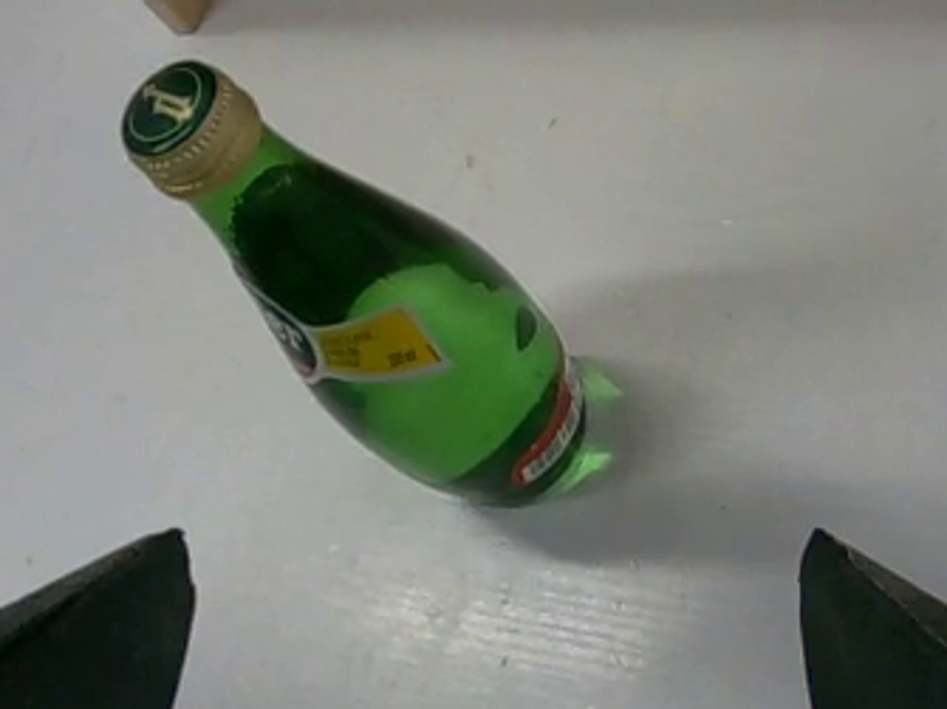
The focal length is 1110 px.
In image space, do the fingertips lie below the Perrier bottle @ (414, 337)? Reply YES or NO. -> YES.
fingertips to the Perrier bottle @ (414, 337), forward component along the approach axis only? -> I'd say 12.2 centimetres.
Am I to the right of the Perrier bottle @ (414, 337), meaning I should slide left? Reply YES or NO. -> YES
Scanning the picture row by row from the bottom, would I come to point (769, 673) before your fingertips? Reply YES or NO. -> YES.
